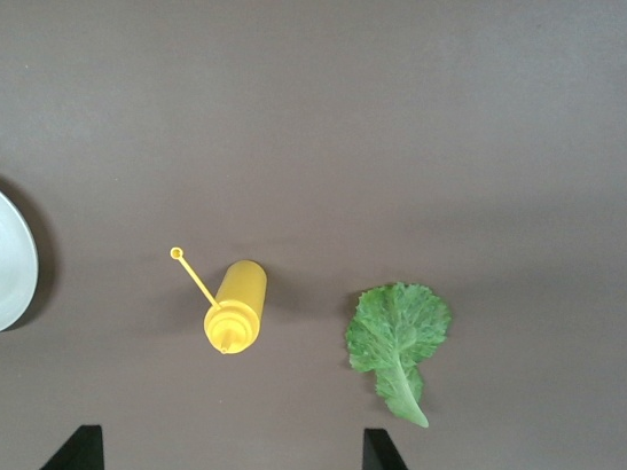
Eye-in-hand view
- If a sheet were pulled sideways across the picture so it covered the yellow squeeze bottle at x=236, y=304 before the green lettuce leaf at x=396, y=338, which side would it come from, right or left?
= left
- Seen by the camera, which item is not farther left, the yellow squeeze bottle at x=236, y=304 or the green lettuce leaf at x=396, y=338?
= the green lettuce leaf
